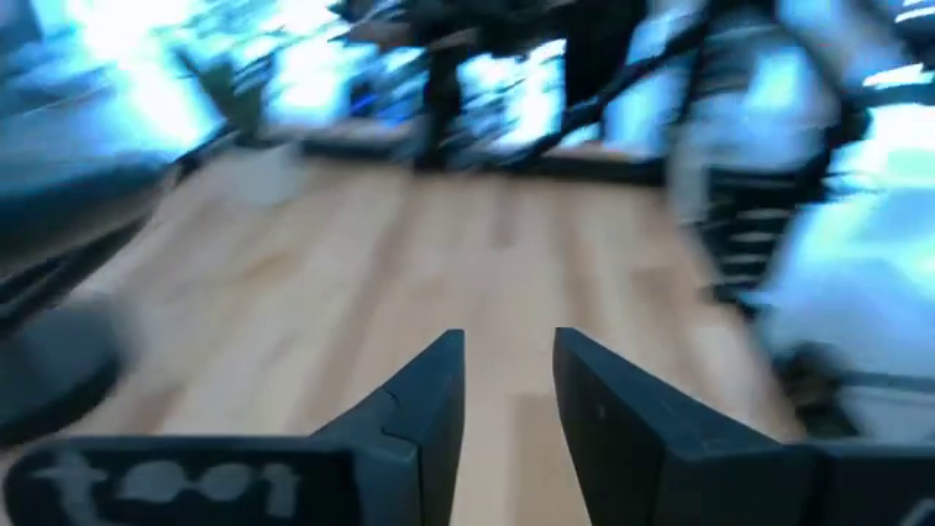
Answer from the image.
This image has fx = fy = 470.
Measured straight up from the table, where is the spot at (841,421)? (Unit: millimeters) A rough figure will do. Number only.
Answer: 27
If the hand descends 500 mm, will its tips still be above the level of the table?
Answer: No.
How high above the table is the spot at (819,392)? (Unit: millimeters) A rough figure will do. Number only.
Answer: 33
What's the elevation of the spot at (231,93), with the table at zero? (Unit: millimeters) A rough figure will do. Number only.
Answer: 146
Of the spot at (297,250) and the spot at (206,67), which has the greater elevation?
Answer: spot at (206,67)
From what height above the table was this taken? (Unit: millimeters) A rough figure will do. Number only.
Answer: 316
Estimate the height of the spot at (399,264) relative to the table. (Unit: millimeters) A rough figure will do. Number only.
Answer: 0
